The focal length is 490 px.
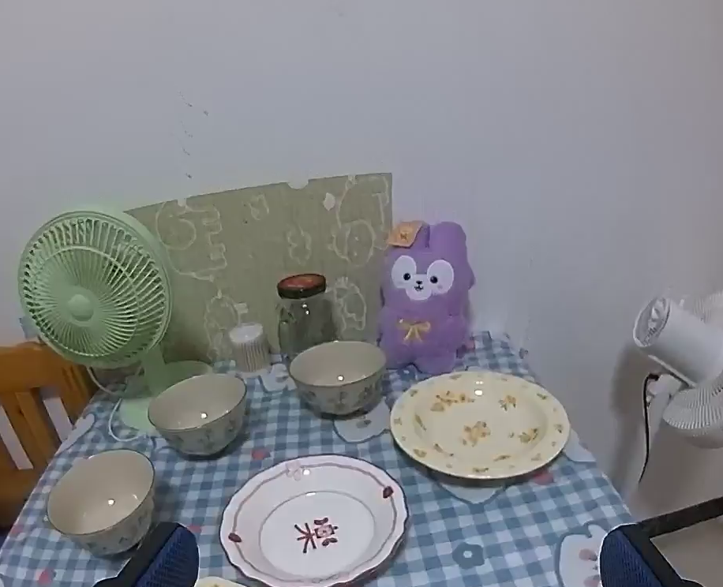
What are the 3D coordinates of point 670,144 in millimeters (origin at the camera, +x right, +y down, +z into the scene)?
(538, -297, 721)

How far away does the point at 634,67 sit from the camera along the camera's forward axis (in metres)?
0.672

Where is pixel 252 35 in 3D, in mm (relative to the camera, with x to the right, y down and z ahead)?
(-162, -385, 631)

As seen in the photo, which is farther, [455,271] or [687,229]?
[687,229]

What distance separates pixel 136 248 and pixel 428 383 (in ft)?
1.285

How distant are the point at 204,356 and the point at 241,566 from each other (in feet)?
1.598

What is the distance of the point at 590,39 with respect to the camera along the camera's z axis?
0.657 meters

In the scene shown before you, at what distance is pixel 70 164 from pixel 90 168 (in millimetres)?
39

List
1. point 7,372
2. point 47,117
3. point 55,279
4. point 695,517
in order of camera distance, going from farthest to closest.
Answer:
point 695,517 > point 7,372 > point 47,117 > point 55,279

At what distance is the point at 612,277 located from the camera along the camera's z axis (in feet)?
2.624

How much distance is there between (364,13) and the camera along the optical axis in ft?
2.079

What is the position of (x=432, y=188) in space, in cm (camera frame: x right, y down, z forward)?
(10.6, -16.4, 73.2)

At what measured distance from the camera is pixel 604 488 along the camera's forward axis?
43.0cm

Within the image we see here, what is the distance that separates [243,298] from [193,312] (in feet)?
0.286

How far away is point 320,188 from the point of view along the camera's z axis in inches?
28.41

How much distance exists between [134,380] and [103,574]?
1.237 ft

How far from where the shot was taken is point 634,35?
0.652 metres

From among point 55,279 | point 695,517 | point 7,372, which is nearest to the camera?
point 55,279

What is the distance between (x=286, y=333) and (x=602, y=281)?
55.6 centimetres

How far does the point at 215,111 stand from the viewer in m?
0.666

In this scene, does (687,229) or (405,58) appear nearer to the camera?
(405,58)

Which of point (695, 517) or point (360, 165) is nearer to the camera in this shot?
point (360, 165)

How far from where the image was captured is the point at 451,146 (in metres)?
0.711
